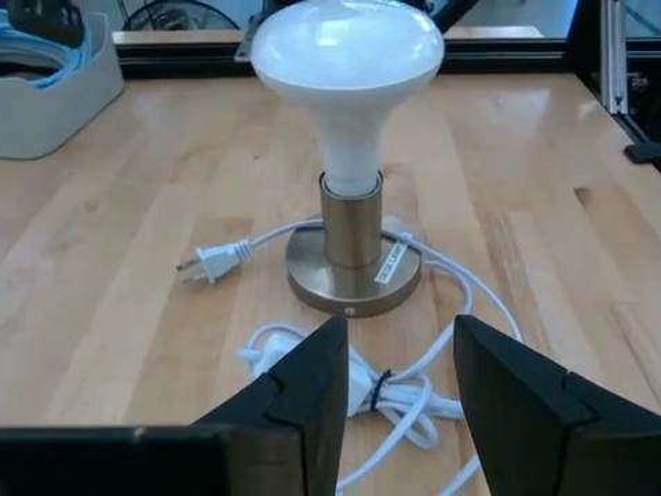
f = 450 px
The scene depth at pixel (540, 459) is 6.3 cm.
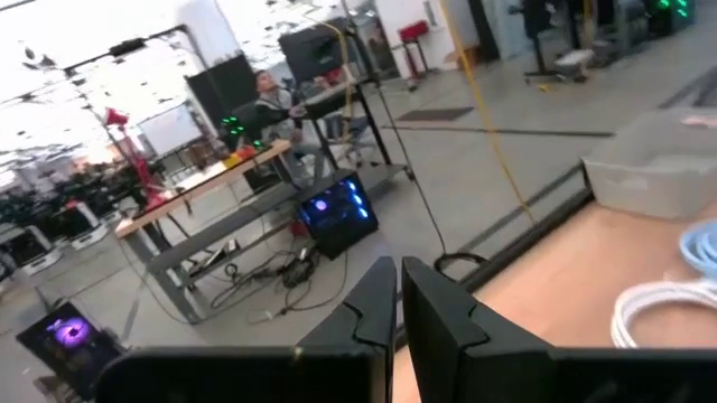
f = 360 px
The scene depth at pixel (273, 147) is 250.7 cm.
